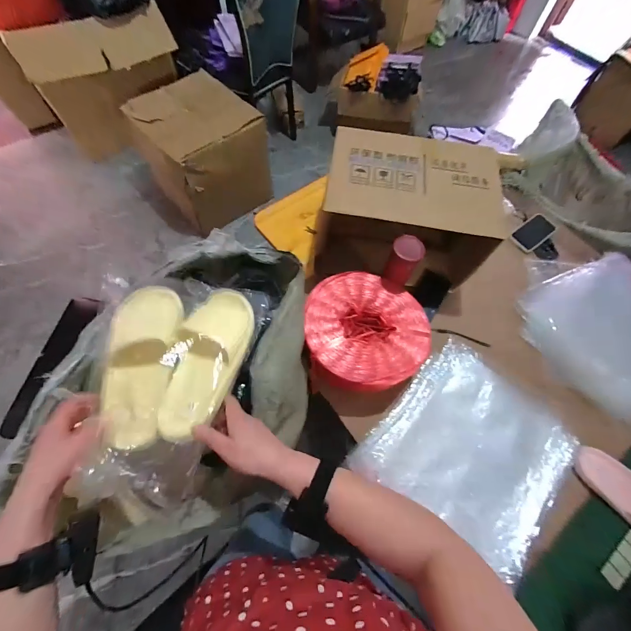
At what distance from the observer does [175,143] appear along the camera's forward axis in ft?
5.07

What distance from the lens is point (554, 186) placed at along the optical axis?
62.00 inches

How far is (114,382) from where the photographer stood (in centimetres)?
47.2

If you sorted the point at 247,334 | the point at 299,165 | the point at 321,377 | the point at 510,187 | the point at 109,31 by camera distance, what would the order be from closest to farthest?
1. the point at 247,334
2. the point at 321,377
3. the point at 510,187
4. the point at 109,31
5. the point at 299,165

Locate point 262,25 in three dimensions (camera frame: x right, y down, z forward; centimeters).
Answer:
(-25.1, -136.4, 146.5)

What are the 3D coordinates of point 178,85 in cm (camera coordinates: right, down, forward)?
(-63.9, -107.4, 145.6)

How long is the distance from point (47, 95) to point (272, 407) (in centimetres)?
217.7

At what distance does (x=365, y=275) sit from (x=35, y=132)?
2.46 metres

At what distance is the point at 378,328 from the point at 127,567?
1292 mm

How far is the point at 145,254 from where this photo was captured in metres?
1.78

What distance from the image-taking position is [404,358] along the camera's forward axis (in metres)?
0.70

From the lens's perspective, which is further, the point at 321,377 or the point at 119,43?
the point at 119,43

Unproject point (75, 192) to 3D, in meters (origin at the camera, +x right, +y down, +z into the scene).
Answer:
(-1.533, -0.790, 1.994)

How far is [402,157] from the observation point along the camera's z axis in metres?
0.75

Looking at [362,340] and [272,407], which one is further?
[362,340]

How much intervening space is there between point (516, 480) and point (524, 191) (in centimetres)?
94.4

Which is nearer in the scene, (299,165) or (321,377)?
(321,377)

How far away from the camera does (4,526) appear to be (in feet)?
1.06

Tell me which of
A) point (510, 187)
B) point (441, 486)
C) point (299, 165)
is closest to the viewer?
point (441, 486)

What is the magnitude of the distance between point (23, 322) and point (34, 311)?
0.212ft

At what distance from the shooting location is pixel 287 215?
3.271 ft

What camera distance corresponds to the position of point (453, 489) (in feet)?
2.16

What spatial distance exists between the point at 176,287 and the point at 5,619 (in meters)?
0.47
